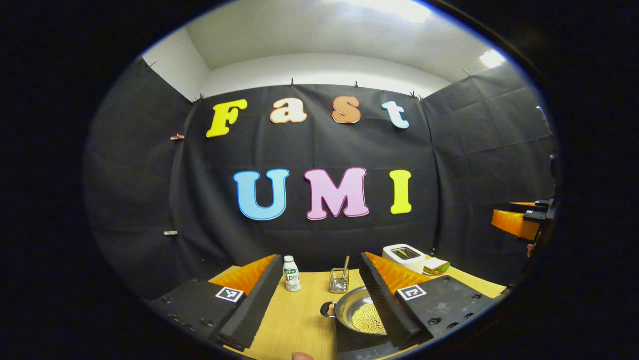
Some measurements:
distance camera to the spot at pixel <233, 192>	0.824 m
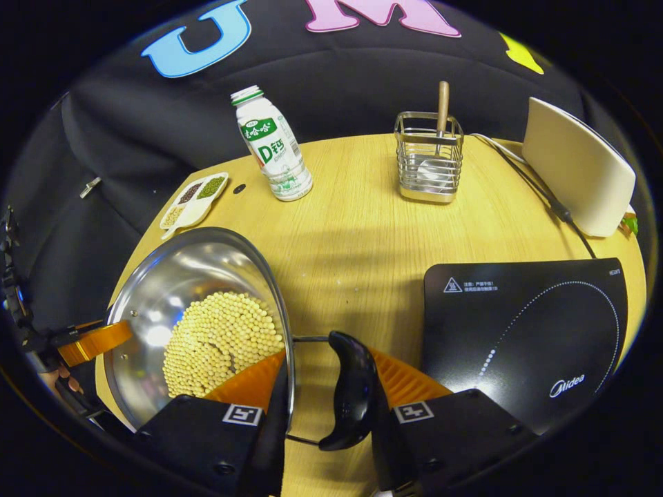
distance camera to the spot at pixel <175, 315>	0.206 m
